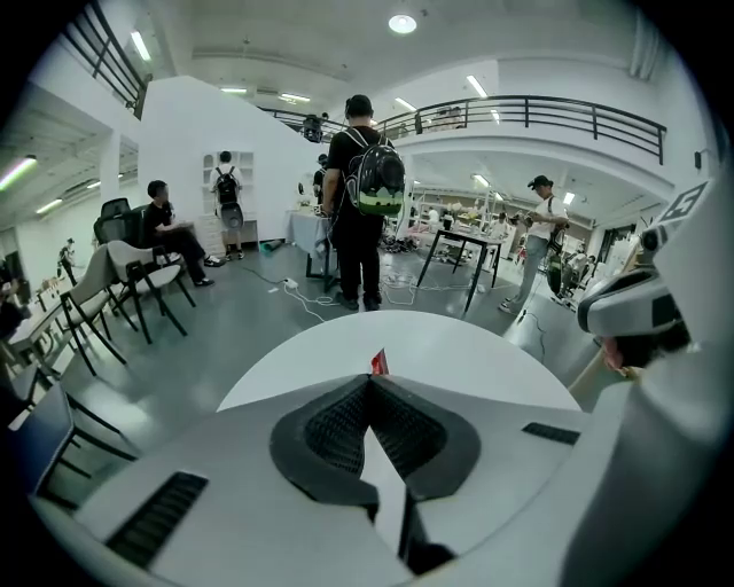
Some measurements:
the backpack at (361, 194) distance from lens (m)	0.98
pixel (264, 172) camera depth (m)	2.97
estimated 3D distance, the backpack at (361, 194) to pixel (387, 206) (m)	0.17
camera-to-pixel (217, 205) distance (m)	2.10
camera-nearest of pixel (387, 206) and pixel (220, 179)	pixel (387, 206)
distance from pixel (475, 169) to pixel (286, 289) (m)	5.62
